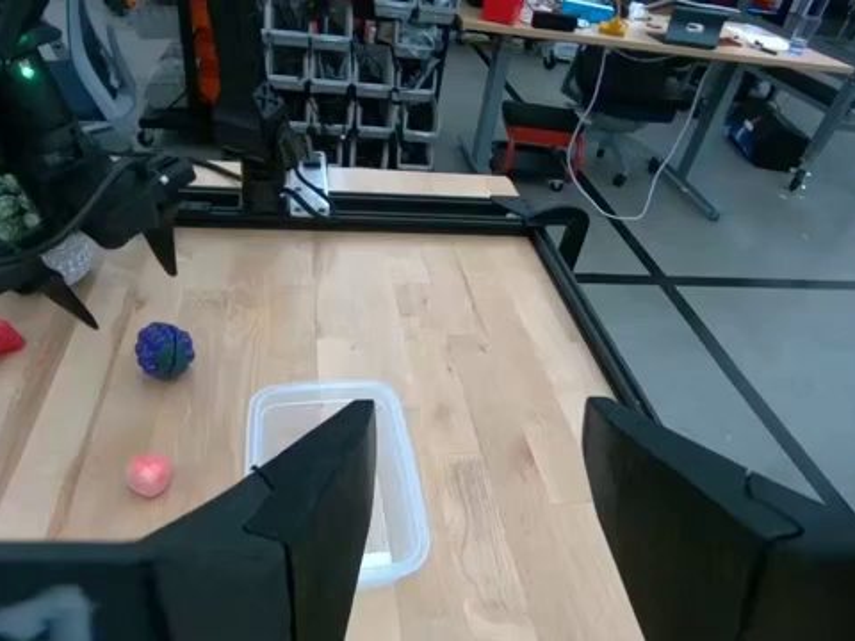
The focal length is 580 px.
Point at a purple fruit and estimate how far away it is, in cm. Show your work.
Location: (164, 348)
Endpoints: (165, 323), (165, 378)
Size in the image = 378 - 323 = 55 px
True size ≈ 5.0 cm
Distance = focal length · true size / size in the image = 580 · 5.0 / 55 = 52.7 cm
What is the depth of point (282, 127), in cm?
67.4
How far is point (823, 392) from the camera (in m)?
1.99
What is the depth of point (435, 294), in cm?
69.1
